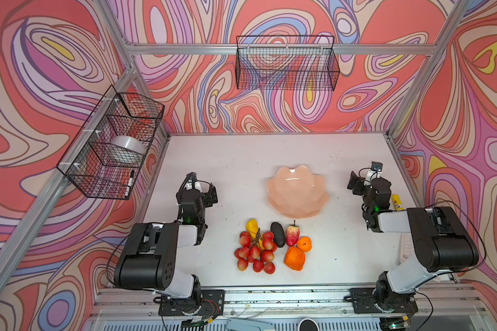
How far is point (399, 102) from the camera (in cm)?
114.8
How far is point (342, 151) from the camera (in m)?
1.17
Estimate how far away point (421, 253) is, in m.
0.50
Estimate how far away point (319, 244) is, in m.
0.87
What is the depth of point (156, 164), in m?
1.17
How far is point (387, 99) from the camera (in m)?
1.14
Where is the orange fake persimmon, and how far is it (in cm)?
(294, 256), 78.3 cm
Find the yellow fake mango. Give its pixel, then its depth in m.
(252, 225), 0.871 m
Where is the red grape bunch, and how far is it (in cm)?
(250, 250), 79.1 cm
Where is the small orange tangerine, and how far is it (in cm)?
(304, 243), 83.2 cm
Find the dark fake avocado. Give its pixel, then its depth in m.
(279, 237), 0.845 m
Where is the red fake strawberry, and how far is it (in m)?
(292, 232), 0.853 m
